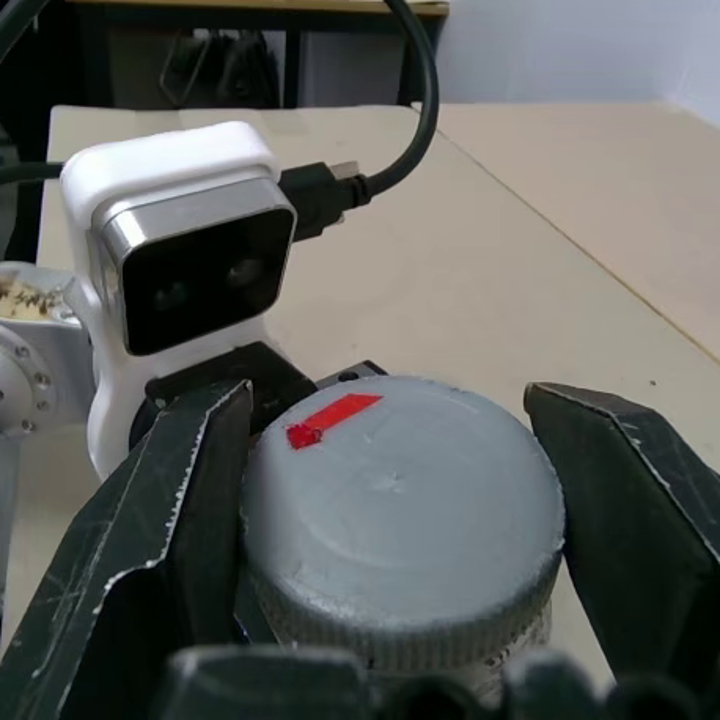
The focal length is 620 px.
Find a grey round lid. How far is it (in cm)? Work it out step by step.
Location: (403, 511)
Opposite edges: (242, 503), (560, 545)
Apparent size = sqrt((560 - 242)^2 + (545 - 503)^2) = 321 px
Actual size ≈ 4.3 cm
Distance from the camera = focal length * actual size / apparent size = 620 * 4.3 / 321 = 8.3 cm
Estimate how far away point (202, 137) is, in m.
0.14
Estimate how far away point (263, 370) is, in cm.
17.1
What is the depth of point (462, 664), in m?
0.07
